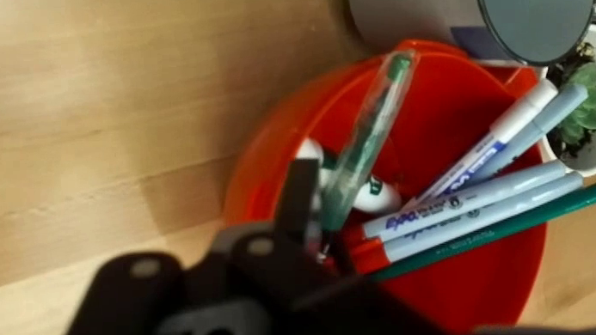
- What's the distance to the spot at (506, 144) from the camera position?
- 0.263 meters
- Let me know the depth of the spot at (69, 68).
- 0.250 meters
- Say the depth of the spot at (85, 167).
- 0.259 meters
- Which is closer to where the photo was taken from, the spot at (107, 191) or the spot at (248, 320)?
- the spot at (248, 320)
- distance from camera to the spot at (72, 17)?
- 0.247 meters
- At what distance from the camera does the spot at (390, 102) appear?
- 0.220 meters
